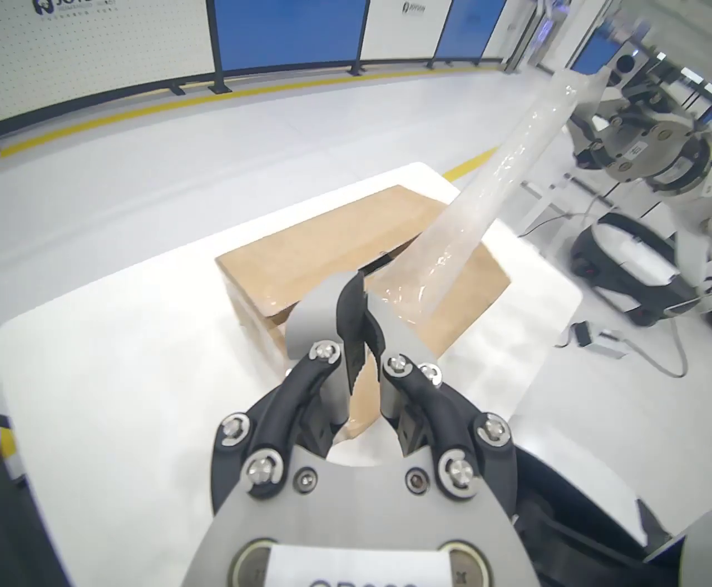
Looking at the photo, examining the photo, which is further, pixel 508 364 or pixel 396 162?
pixel 396 162

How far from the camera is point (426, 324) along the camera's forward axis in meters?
0.297

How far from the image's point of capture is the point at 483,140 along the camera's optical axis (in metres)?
2.410

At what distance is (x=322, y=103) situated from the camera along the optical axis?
211.5 centimetres

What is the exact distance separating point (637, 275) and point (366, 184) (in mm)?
1605

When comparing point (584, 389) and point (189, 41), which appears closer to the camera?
point (584, 389)

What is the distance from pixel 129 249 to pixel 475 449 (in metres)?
1.468

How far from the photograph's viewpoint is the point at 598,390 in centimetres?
119.5

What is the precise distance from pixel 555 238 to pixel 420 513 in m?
2.261

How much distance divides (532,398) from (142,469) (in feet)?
4.315

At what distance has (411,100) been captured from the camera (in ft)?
8.243

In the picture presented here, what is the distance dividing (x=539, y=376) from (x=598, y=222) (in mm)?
1038

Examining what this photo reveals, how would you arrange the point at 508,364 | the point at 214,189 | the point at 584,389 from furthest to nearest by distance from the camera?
1. the point at 214,189
2. the point at 584,389
3. the point at 508,364

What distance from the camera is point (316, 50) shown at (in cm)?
216.2

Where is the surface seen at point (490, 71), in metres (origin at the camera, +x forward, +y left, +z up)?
(3.804, -1.915, 3.353)

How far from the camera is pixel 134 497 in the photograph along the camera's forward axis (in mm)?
283

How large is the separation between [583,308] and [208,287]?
185.3 centimetres

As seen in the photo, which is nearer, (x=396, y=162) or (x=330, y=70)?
(x=396, y=162)

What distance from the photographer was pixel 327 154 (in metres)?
1.770

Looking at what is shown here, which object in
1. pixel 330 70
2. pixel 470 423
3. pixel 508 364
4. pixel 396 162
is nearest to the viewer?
pixel 470 423

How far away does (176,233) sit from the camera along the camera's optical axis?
3.887 feet

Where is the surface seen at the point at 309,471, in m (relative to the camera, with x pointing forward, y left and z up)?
(0.061, 0.013, -0.042)

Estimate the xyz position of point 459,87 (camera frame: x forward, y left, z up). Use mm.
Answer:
(3047, -1131, 2453)
